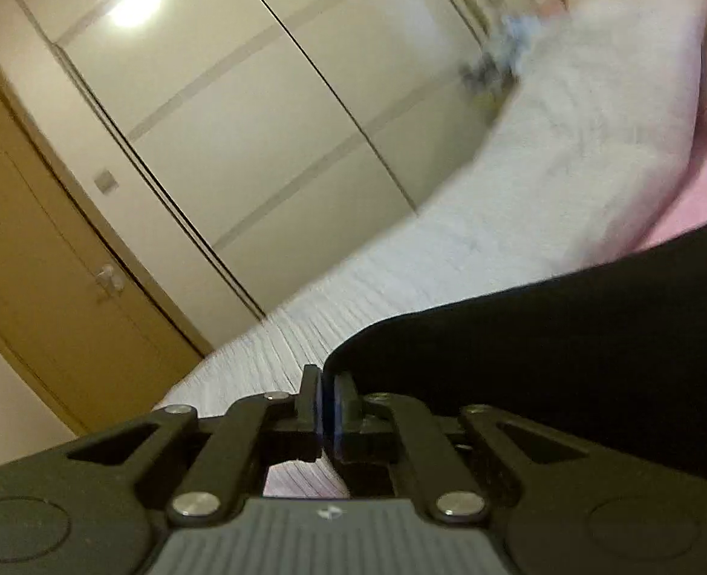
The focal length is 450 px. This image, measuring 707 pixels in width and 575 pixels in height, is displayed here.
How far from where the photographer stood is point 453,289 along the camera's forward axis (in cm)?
71.3

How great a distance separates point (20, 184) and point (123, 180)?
0.513 m

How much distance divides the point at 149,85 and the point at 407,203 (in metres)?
1.298

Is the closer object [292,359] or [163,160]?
[292,359]

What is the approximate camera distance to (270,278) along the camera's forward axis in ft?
6.565

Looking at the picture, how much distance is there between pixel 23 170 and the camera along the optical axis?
1571mm

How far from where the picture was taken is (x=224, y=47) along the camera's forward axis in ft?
5.753

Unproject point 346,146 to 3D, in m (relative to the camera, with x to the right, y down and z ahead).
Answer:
(-0.028, -0.633, 1.974)

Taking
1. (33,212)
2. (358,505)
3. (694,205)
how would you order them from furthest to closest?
(33,212), (694,205), (358,505)

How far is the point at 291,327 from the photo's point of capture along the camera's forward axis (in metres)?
0.978

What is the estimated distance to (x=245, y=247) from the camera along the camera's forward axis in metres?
1.952

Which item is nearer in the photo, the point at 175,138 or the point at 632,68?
the point at 632,68

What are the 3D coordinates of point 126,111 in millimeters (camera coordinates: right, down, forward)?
(-986, -767, 1691)

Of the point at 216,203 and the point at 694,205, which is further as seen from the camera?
the point at 216,203

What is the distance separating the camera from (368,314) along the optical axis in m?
0.819

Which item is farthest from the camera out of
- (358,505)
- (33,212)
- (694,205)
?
(33,212)

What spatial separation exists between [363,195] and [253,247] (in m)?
0.552

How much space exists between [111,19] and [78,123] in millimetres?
512

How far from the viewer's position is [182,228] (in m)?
1.855

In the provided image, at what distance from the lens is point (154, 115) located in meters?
1.733

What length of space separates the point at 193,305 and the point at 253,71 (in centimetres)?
107.8

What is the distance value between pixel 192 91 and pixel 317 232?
855mm

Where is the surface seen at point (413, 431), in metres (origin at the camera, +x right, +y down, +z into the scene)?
(0.012, 0.029, 0.087)
